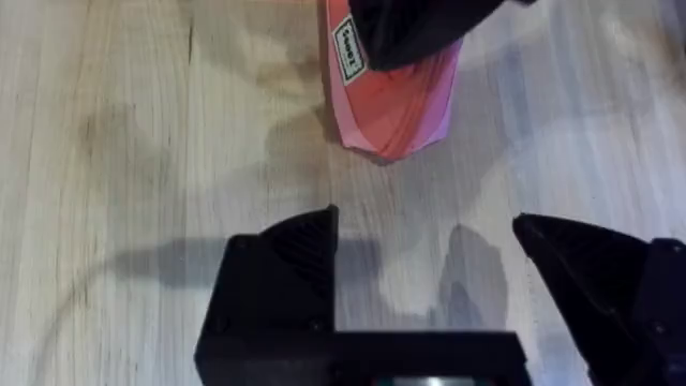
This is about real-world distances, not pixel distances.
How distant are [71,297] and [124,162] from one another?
85 mm

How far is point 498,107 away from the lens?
29.9 cm

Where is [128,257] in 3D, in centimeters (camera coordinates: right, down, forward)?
(-12.7, 3.6, 23.5)

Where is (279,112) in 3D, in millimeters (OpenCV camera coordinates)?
(-42, -59, 270)

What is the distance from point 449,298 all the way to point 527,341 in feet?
0.20

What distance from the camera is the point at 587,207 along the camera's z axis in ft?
0.96

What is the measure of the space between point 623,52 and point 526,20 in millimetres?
89

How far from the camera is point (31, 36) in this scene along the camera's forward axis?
0.835 ft

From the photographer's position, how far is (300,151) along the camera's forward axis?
26.6cm

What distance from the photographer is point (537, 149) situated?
297 mm

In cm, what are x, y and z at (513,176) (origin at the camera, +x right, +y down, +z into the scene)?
(12.9, -1.5, 28.8)

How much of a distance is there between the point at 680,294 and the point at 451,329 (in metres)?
0.14

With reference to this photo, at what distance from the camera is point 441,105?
0.22m

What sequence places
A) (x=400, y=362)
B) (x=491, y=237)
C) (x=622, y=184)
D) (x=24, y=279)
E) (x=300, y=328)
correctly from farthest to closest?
(x=622, y=184), (x=491, y=237), (x=24, y=279), (x=300, y=328), (x=400, y=362)

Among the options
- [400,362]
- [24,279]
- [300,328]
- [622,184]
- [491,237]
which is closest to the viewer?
[400,362]

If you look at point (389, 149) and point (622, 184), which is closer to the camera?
point (389, 149)

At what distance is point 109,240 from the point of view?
0.772ft

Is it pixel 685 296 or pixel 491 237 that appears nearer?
pixel 685 296

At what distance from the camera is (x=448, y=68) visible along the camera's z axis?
0.20 m

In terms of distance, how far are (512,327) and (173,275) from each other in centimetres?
22.3

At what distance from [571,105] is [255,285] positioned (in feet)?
0.97

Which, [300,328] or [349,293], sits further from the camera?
[349,293]

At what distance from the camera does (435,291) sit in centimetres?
26.0
